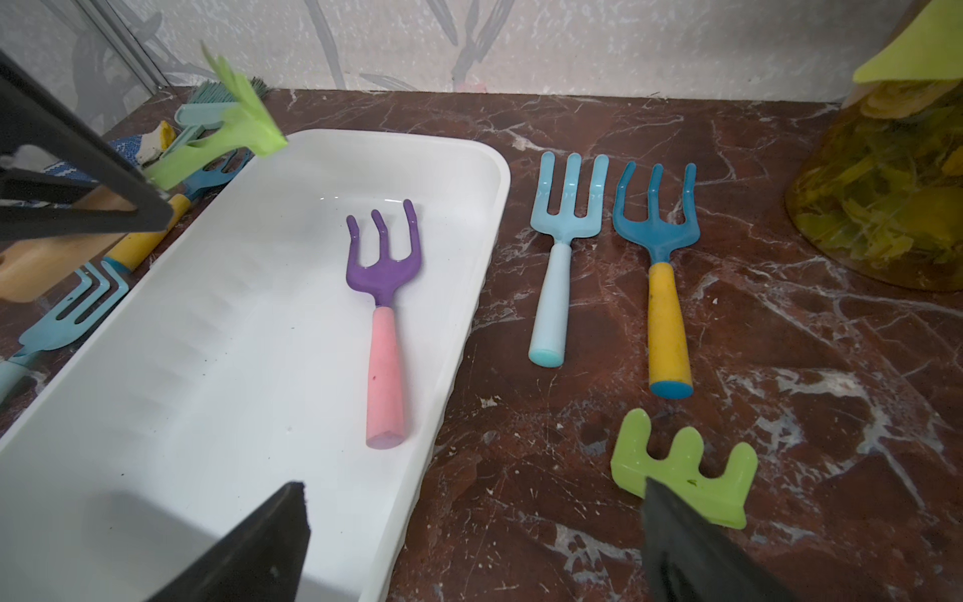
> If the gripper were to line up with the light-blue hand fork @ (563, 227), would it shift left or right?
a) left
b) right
b
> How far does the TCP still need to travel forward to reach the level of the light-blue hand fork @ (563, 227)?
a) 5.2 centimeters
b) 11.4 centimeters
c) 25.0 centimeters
c
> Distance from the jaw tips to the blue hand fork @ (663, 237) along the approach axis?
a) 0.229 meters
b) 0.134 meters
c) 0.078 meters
a
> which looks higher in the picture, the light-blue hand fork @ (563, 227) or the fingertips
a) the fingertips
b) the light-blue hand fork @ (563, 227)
b
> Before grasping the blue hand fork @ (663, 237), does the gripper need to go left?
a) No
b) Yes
a
